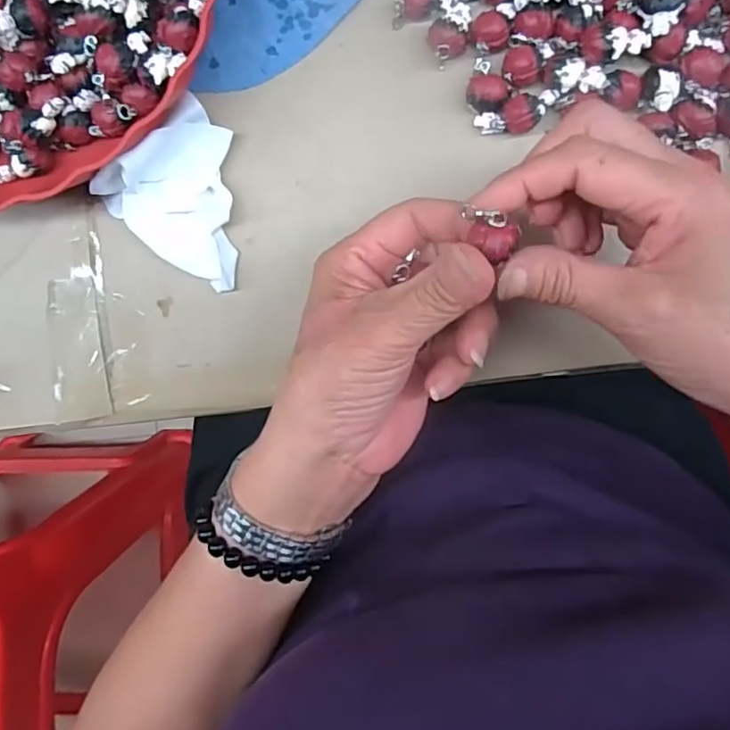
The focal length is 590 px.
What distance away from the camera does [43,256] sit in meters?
0.302

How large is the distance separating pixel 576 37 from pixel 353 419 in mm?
212

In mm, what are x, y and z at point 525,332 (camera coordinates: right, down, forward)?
(80, -20, 303)

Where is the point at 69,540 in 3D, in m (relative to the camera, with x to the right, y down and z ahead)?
(-0.362, 0.201, 0.750)

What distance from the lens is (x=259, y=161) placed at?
290 mm

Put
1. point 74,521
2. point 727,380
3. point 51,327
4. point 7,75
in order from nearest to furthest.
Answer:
point 727,380 < point 7,75 < point 51,327 < point 74,521

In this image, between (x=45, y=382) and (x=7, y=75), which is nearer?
(x=7, y=75)

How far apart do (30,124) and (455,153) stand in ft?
0.705

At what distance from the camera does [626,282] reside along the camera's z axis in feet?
0.683

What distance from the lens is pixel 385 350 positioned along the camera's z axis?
0.734 feet

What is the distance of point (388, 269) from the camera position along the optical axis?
9.82 inches

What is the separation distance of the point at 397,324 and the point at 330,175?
0.375 feet

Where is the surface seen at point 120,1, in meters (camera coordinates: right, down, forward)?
(-0.119, -0.176, 0.249)

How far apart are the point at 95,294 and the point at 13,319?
47 millimetres

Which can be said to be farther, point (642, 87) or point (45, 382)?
point (45, 382)

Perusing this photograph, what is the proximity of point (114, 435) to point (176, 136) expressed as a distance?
2.738ft

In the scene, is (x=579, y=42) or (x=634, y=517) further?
(x=634, y=517)

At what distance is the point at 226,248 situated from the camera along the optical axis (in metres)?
0.297

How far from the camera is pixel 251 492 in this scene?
0.847ft

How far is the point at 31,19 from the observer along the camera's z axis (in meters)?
0.263

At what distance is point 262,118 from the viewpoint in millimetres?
284

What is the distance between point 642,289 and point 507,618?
133 mm

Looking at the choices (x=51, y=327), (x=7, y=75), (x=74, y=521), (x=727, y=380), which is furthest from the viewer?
(x=74, y=521)
